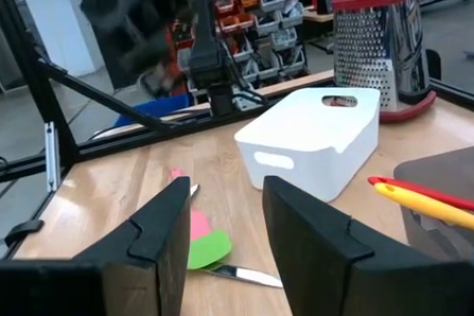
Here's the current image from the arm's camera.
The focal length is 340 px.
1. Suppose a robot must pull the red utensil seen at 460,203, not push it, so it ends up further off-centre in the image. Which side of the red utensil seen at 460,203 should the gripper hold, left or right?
right
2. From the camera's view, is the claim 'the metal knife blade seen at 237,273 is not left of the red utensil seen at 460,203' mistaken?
yes
